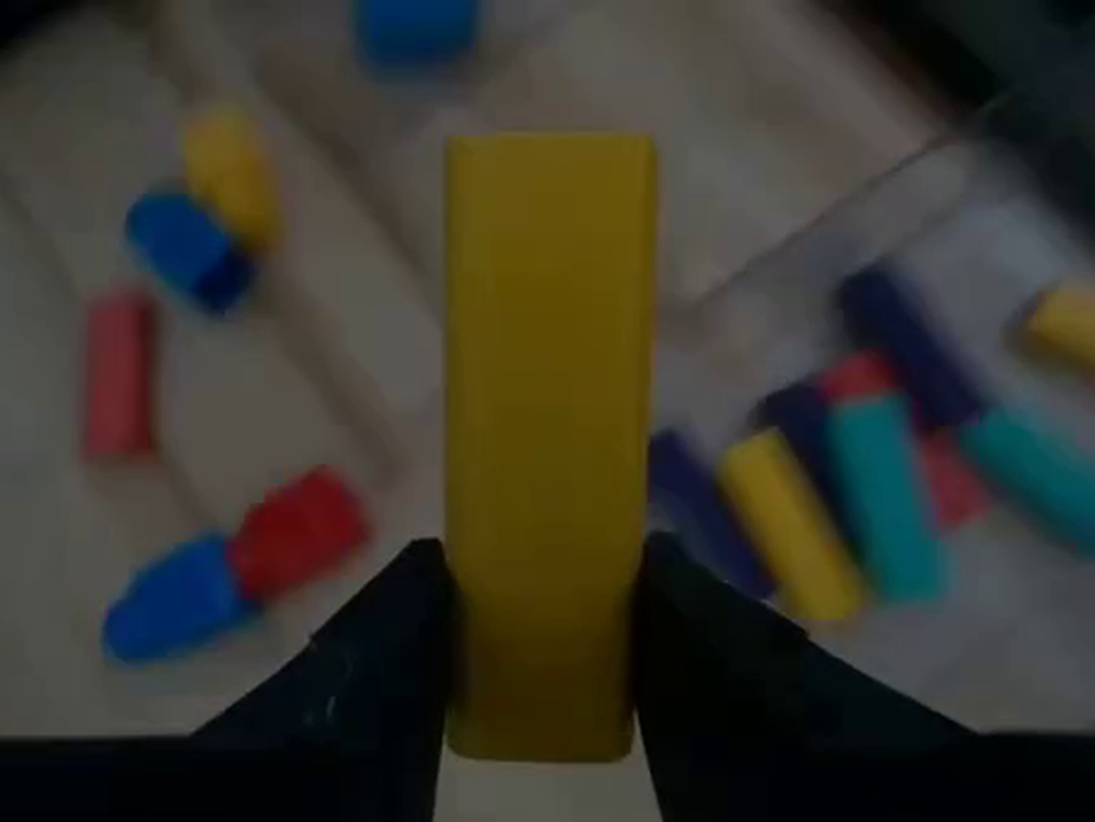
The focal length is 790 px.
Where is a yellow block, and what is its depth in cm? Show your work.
Pixel: (549, 194)
Edges: (548, 760), (552, 136)
Size in pixels = √((552 − 548)² + (760 − 136)²) = 624 px
Actual size ≈ 7.3 cm
Distance from the camera = focal length × actual size / size in pixels = 790 × 7.3 / 624 = 9.2 cm
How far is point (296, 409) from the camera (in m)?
0.35
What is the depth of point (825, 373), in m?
0.32
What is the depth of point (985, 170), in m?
0.35
